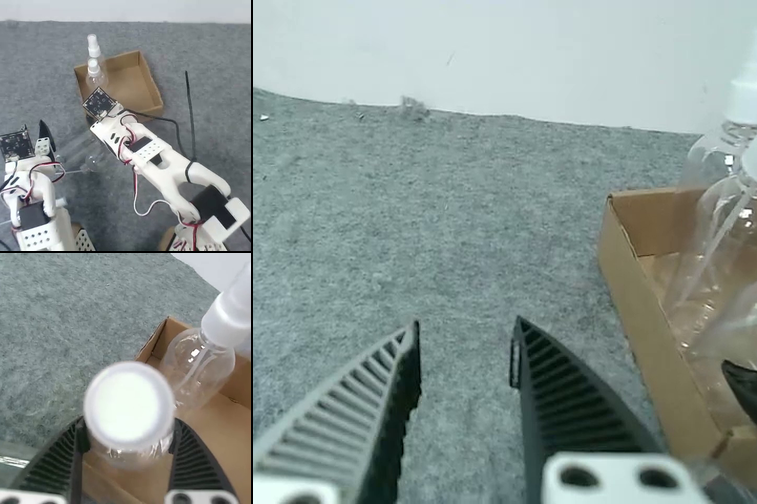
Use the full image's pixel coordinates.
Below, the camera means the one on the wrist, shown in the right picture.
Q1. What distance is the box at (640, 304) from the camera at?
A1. Roughly 24.9 cm from the viewpoint.

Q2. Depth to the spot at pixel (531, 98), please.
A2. Approximately 45.4 cm.

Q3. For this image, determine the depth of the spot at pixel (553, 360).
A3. About 10.7 cm.

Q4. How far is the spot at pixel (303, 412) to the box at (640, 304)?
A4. I get 19.3 cm.

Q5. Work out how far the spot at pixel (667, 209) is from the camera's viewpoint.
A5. 29.6 cm.

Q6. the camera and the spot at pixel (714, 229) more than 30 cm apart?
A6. No

